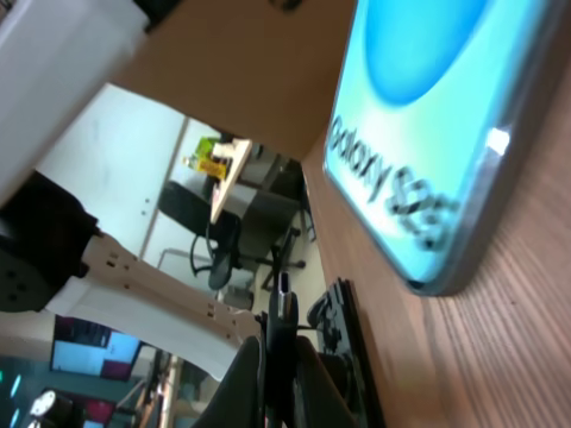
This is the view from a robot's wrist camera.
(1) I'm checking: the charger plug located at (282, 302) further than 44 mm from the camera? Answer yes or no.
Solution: Yes
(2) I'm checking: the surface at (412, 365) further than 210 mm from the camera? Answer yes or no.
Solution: Yes
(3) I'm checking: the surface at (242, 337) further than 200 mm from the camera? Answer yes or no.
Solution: Yes
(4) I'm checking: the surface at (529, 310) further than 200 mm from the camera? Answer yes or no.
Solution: Yes
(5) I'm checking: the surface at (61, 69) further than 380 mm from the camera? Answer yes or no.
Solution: No
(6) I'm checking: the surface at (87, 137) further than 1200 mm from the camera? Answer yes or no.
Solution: Yes
